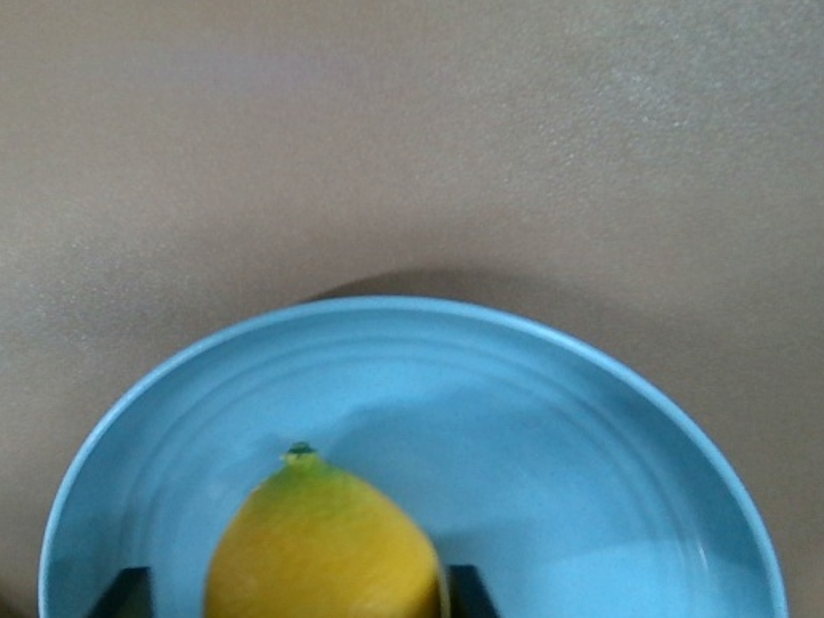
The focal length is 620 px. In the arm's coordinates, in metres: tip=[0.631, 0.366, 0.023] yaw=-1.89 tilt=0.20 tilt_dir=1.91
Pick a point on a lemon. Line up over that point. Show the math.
Lemon: pixel (324, 588)
Spot straight below the gripper: (300, 583)
Offset right in the image ≈ 0.010 m
Offset up in the image ≈ 0.012 m
Image right, in the arm's axes = (cos(yaw), sin(yaw)) = (cos(-1.89), sin(-1.89)) = (-0.314, -0.949)
Image up, in the arm's axes = (-sin(yaw), cos(yaw)) = (0.949, -0.314)
Move = offset right × image right + offset up × image up = 0.010 × (-0.314, -0.949) + 0.012 × (0.949, -0.314) = (0.008, -0.013) m
Goal = tip + move = (0.631, 0.366) + (0.008, -0.013) = (0.639, 0.353) m
Length of the move = √(0.008² + (-0.013)²) = 0.015 m
Lined up to begin with (within 0.02 m)? 0.015 < 0.02, so yes
